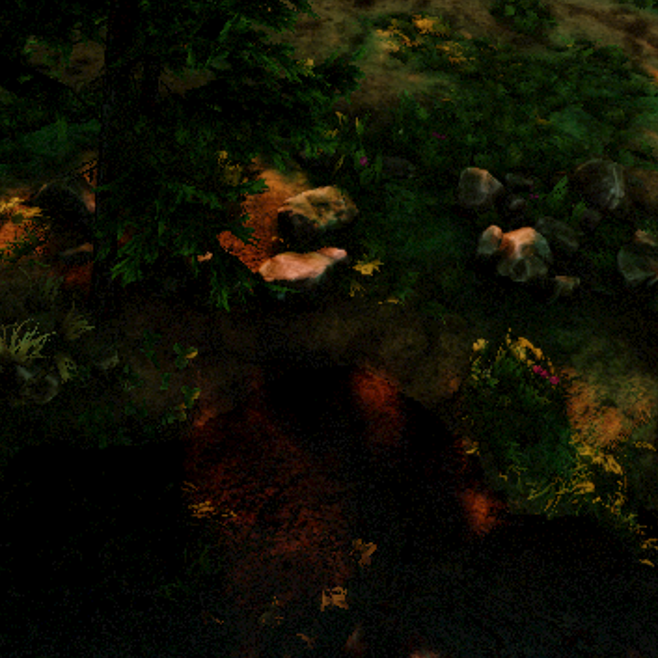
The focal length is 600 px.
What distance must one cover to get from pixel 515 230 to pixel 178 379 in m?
2.54

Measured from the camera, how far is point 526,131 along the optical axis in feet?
17.1

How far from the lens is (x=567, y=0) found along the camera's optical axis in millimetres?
7884

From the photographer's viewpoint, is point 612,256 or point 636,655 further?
point 612,256

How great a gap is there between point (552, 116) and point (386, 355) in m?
3.32

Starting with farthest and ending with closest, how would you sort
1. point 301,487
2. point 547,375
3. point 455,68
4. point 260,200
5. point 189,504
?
1. point 455,68
2. point 260,200
3. point 547,375
4. point 301,487
5. point 189,504

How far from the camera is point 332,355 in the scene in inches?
150

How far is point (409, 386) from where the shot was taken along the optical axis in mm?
3778

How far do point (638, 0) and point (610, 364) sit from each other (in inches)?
275

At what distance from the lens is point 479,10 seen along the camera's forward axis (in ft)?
24.1

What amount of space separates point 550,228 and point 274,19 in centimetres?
291

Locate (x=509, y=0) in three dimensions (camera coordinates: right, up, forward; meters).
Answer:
(2.31, 4.22, 7.37)

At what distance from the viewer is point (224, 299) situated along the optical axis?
2.31 meters

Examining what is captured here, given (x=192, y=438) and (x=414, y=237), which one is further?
(x=414, y=237)

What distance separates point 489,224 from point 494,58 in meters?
3.08

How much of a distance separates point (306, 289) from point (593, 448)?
1.82 metres

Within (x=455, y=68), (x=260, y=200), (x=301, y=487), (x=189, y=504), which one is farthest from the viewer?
(x=455, y=68)

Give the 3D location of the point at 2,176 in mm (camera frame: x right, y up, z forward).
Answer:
(-2230, 1043, 3753)

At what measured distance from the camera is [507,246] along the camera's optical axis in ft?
13.3

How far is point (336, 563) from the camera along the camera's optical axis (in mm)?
3234

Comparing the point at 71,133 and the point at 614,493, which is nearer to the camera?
the point at 614,493

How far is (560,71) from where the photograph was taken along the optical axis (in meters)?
6.33

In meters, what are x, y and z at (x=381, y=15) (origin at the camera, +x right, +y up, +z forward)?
(0.63, 3.78, 6.79)
